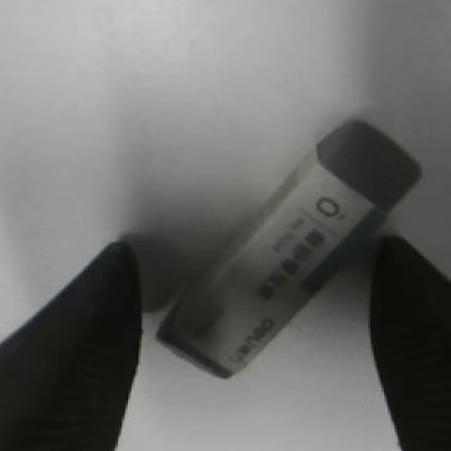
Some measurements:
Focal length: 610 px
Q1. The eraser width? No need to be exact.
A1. 0.02 m

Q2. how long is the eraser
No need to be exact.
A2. 0.06 m

